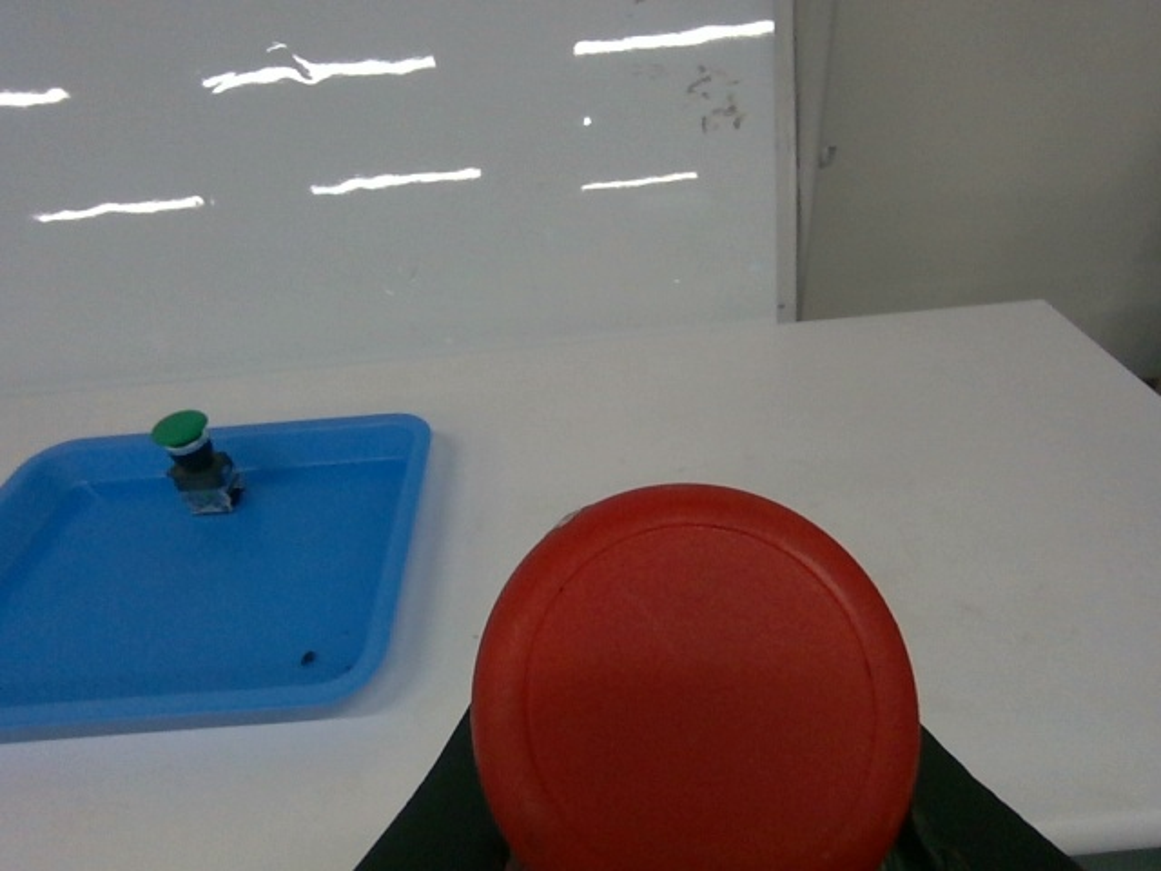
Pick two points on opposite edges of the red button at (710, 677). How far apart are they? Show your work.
Physical size ≈ 3.8 cm
Edges: (474, 677), (913, 677)
Size in pixels = 913 − 474 = 439 px
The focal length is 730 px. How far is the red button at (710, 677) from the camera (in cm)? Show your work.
Depth = focal length × physical size ÷ size in pixels = 730 × 3.8 ÷ 439 = 6.3 cm
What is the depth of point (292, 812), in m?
0.37
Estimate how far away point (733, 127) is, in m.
0.68
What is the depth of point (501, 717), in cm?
6.2
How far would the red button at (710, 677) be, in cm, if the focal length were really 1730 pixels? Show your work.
Depth = focal length × physical size ÷ size in pixels = 1730 × 3.8 ÷ 439 = 15.0 cm
